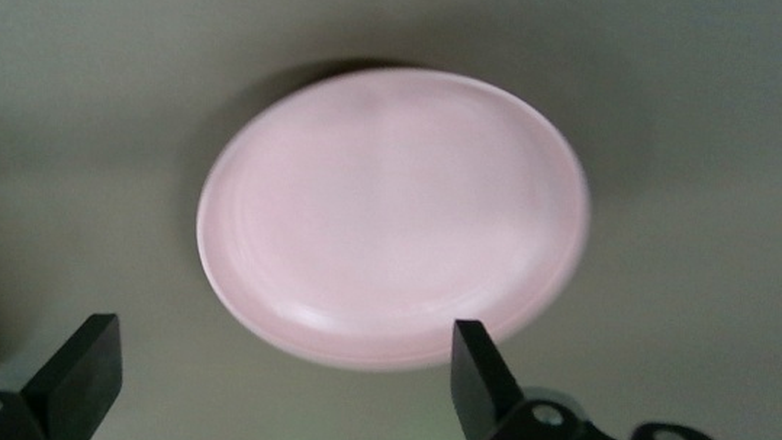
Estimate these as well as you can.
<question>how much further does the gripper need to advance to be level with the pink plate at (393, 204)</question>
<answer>about 0.138 m</answer>
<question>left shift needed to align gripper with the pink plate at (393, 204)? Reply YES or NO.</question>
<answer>NO</answer>
